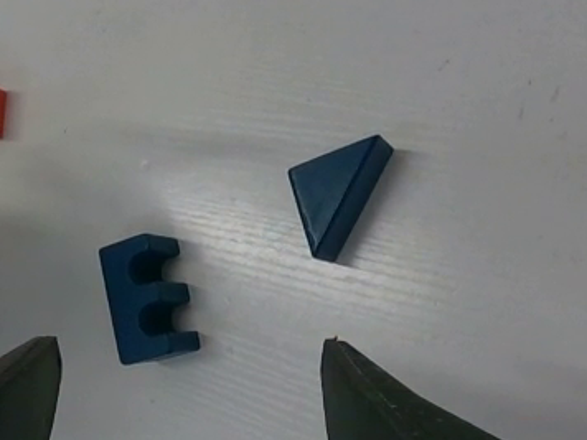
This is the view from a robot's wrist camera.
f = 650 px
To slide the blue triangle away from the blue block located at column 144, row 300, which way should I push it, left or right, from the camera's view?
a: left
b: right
b: right
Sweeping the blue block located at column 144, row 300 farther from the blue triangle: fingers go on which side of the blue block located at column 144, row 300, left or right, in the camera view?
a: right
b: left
a: right
